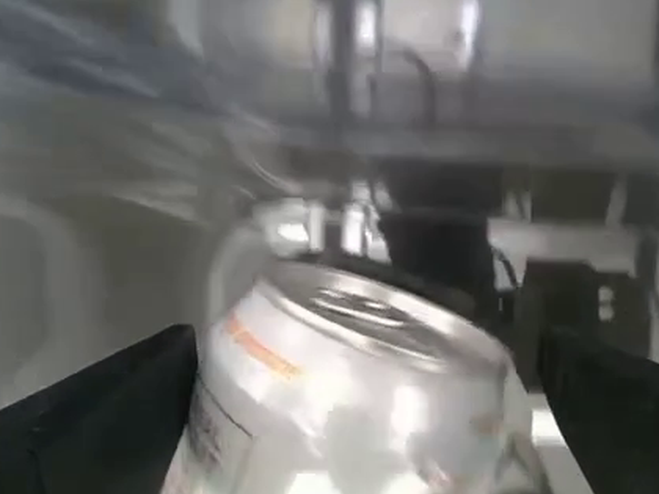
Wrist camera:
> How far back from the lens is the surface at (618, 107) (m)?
0.131 m
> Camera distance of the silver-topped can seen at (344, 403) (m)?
0.088 m
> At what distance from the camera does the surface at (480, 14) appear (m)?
0.135 m
